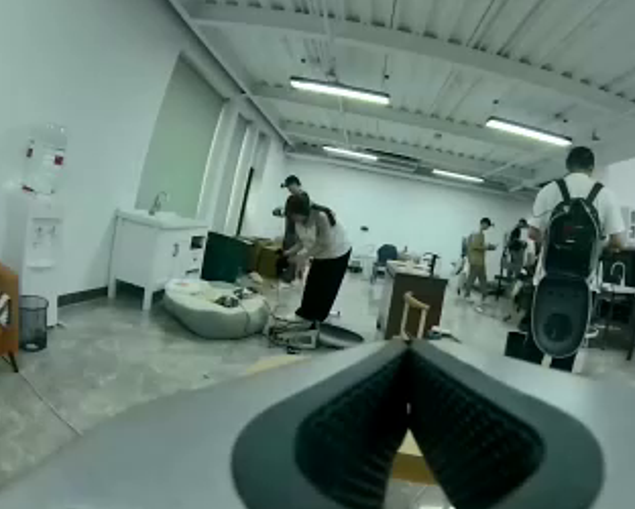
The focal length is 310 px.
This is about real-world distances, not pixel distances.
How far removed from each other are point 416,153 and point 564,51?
9.995 feet

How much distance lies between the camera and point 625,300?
2680mm

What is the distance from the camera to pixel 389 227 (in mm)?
5041

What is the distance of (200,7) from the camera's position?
242.4cm

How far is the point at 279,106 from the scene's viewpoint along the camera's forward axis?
4792mm

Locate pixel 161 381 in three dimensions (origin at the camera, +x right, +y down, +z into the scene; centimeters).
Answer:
(-91.5, 74.5, 178.5)

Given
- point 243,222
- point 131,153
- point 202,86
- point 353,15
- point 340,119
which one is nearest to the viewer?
point 353,15

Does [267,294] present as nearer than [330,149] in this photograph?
Yes

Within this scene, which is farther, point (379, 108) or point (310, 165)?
point (310, 165)

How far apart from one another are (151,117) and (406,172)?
12.478 ft

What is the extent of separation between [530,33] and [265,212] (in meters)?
4.78

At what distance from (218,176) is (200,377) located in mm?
3154

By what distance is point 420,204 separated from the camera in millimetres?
4893

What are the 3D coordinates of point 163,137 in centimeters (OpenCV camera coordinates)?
(-172.0, -118.0, 318.3)

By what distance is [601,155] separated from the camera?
3.13m

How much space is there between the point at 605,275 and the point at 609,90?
8.569 ft

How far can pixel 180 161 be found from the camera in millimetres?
3648

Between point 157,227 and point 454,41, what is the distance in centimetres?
309.7

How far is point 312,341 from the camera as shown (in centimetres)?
262.3

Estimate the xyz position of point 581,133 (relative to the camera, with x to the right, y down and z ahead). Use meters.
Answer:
(3.501, -1.539, 2.906)

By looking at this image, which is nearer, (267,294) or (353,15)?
(353,15)

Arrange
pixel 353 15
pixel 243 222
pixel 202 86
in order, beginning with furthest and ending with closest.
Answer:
pixel 243 222
pixel 202 86
pixel 353 15

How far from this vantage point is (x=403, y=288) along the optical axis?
257.9 centimetres
